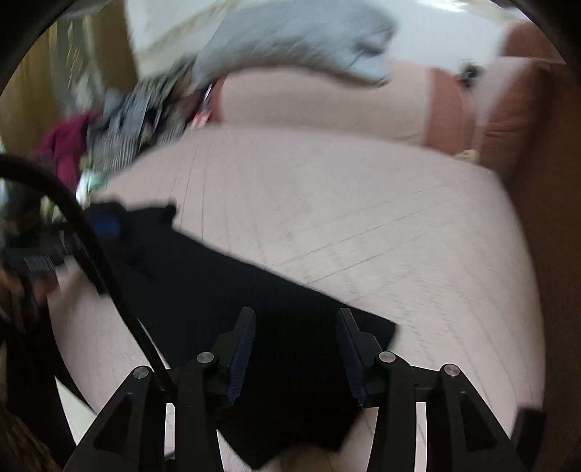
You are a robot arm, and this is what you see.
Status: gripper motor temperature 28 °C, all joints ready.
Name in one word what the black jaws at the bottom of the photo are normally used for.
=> Gripping
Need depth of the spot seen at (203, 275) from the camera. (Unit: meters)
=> 0.21 m
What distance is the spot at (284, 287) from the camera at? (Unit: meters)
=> 0.19 m
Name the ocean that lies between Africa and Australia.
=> The Indian Ocean lies between Africa and Australia.
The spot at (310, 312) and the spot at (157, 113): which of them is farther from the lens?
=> the spot at (157, 113)
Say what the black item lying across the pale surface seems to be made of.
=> Soft fabric
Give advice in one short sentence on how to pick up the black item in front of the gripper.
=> Pinch an edge or fold of it firmly and lift slowly so it doesn't slip or snag.
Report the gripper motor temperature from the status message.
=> 28 °C
